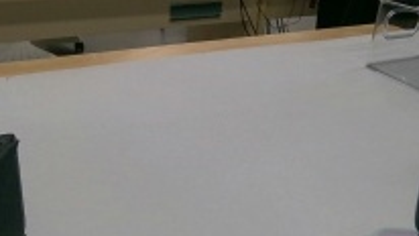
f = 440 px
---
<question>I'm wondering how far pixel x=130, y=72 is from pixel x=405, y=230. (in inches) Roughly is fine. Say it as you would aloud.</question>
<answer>eleven inches</answer>
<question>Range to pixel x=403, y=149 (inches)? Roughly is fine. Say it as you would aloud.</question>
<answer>thirteen inches</answer>
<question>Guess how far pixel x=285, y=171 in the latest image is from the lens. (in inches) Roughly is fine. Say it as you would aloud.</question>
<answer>eleven inches</answer>
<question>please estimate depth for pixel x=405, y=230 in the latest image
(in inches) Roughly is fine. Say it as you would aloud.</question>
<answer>ten inches</answer>
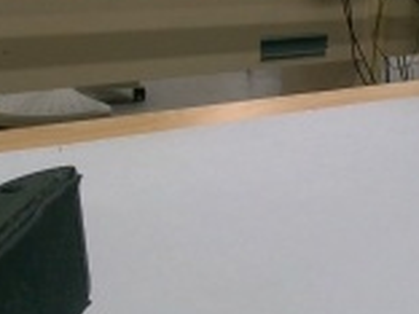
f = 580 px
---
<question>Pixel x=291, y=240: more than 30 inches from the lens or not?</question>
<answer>nope</answer>
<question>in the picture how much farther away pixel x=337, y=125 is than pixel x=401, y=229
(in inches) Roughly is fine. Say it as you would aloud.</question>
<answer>six inches</answer>
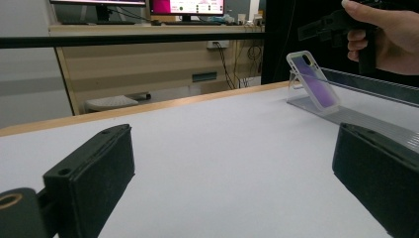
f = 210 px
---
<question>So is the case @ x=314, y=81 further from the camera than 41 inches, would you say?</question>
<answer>nope</answer>
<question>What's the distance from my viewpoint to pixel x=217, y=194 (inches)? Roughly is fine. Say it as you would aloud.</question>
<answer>nine inches</answer>
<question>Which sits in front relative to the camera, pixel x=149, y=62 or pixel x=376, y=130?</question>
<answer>pixel x=376, y=130</answer>
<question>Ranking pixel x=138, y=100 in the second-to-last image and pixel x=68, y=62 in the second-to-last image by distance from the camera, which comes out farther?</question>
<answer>pixel x=138, y=100 in the second-to-last image</answer>
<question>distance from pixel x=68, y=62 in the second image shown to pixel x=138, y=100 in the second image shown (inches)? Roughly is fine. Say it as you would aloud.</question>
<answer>thirty-one inches</answer>
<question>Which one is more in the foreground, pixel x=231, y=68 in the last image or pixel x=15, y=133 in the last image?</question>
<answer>pixel x=15, y=133 in the last image</answer>
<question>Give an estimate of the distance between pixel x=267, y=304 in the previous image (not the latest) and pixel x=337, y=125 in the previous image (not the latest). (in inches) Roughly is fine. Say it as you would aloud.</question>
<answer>nine inches</answer>
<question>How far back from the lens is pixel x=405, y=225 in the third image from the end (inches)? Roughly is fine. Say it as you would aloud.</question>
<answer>ten inches</answer>
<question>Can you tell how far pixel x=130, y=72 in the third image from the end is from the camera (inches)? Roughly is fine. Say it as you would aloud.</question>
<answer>seventeen inches</answer>
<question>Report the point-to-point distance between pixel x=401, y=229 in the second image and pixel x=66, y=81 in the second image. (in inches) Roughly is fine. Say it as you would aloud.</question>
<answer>fifty inches</answer>
